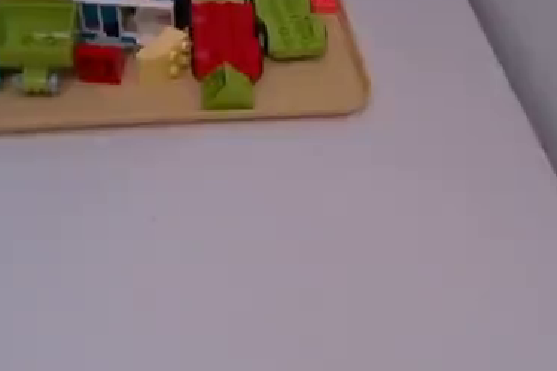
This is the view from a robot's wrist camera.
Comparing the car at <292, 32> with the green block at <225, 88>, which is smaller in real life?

The green block.

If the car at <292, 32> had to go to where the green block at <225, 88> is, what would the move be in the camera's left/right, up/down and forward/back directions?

5.0cm to the left / 6.4cm down / 6.0cm back.

